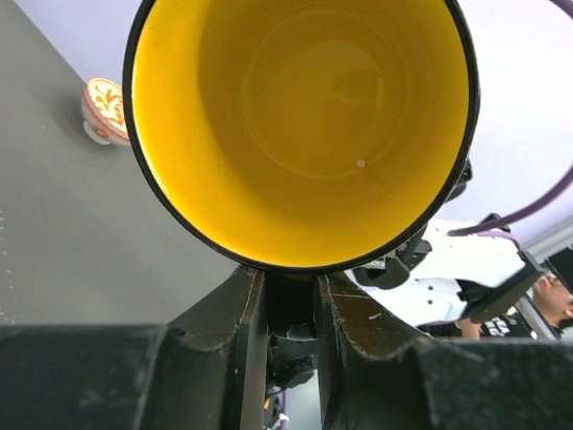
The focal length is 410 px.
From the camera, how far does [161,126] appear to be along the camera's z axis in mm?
119

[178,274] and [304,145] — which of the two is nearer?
[304,145]

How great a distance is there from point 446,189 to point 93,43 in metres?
0.789

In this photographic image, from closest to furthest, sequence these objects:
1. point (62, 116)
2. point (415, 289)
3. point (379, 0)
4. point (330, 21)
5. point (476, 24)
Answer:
point (379, 0), point (330, 21), point (415, 289), point (62, 116), point (476, 24)

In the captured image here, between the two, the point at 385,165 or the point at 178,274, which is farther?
the point at 178,274

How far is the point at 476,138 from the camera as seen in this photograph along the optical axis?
720mm

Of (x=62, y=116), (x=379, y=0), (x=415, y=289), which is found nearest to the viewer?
(x=379, y=0)

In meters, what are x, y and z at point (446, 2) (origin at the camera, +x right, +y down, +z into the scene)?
(0.035, -0.047, 0.088)

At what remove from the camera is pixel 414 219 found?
0.351ft

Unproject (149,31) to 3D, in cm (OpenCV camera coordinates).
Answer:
(-3.7, -5.0, 11.0)

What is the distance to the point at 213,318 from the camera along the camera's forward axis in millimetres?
84

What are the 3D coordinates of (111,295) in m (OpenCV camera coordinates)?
(-0.205, 0.095, 0.485)

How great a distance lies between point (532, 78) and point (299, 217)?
709 mm

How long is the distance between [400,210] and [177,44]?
0.264 feet

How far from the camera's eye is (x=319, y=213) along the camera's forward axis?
0.136m

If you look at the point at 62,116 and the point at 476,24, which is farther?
the point at 476,24

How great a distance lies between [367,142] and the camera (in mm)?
149

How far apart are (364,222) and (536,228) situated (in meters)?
0.791

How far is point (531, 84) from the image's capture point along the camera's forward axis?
0.673 m

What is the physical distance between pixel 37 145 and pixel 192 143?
1.606 feet

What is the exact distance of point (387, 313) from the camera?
8.5 centimetres

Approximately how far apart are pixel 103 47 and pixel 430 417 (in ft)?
2.727

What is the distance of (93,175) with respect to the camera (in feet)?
1.897
